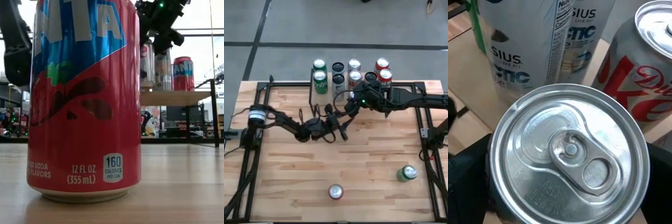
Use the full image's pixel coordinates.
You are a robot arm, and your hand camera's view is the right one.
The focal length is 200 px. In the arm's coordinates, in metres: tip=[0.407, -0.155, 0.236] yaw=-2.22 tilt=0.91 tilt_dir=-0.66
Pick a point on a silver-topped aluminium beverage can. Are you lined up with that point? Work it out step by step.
Silver-topped aluminium beverage can: at (569, 152)
Going straight down, the gripper lands at: (565, 144)
Error right in the picture ≈ -0.003 m
Error up in the picture ≈ -0.017 m
Picture right, in the arm's axes = (cos(yaw), sin(yaw)) = (cos(-2.22), sin(-2.22)) = (-0.605, -0.797)
Picture up, in the arm's axes = (-sin(yaw), cos(yaw)) = (0.797, -0.605)
Move = error right * picture right + error up * picture up = -0.003 * (-0.605, -0.797) + (-0.017) * (0.797, -0.605) = (-0.012, 0.013) m
Target = tip + move = (0.407, -0.155) + (-0.012, 0.013) = (0.395, -0.142) m
Distance to move = sqrt((-0.012)^2 + 0.013^2) = 0.018 m
Lined up (within 0.02 m)? 0.018 < 0.02, so yes
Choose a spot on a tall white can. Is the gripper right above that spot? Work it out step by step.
Tall white can: at (528, 43)
Going straight down, the gripper lands at: (565, 144)
Error right in the picture ≈ -0.021 m
Error up in the picture ≈ 0.046 m
Picture right, in the arm's axes = (cos(yaw), sin(yaw)) = (cos(-2.22), sin(-2.22)) = (-0.605, -0.797)
Picture up, in the arm's axes = (-sin(yaw), cos(yaw)) = (0.797, -0.605)
Move = error right * picture right + error up * picture up = -0.021 * (-0.605, -0.797) + 0.046 * (0.797, -0.605) = (0.049, -0.011) m
Target = tip + move = (0.407, -0.155) + (0.049, -0.011) = (0.456, -0.166) m
Distance to move = sqrt(0.049^2 + (-0.011)^2) = 0.050 m
Lined up (within 0.02 m)? 0.050 >= 0.02, so no
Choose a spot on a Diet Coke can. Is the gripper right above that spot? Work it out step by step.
Diet Coke can: at (665, 56)
Going straight down, the gripper lands at: (565, 144)
Error right in the picture ≈ 0.051 m
Error up in the picture ≈ 0.036 m
Picture right, in the arm's axes = (cos(yaw), sin(yaw)) = (cos(-2.22), sin(-2.22)) = (-0.605, -0.797)
Picture up, in the arm's axes = (-sin(yaw), cos(yaw)) = (0.797, -0.605)
Move = error right * picture right + error up * picture up = 0.051 * (-0.605, -0.797) + 0.036 * (0.797, -0.605) = (-0.002, -0.062) m
Target = tip + move = (0.407, -0.155) + (-0.002, -0.062) = (0.405, -0.217) m
Distance to move = sqrt((-0.002)^2 + (-0.062)^2) = 0.062 m
Lined up (within 0.02 m)? 0.062 >= 0.02, so no
